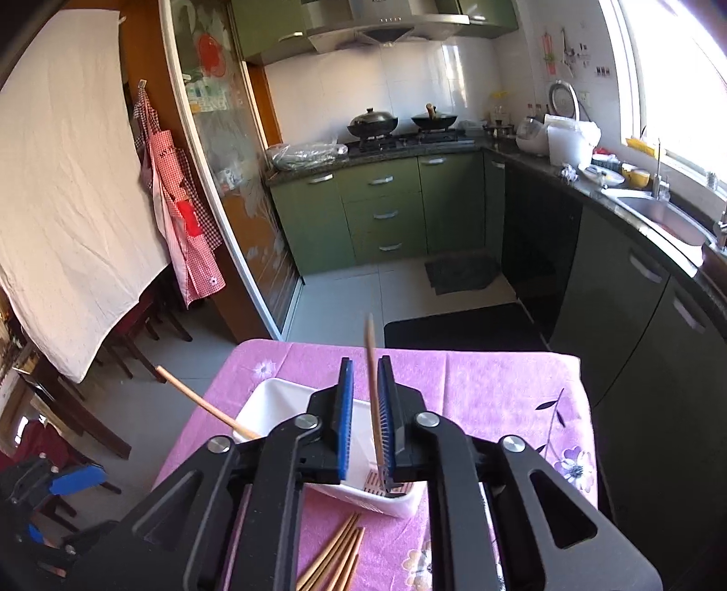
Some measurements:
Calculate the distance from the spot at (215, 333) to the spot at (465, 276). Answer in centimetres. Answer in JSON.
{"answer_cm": 170}

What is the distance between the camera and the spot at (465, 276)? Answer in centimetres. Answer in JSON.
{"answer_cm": 167}

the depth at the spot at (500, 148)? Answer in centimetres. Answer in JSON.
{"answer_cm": 120}

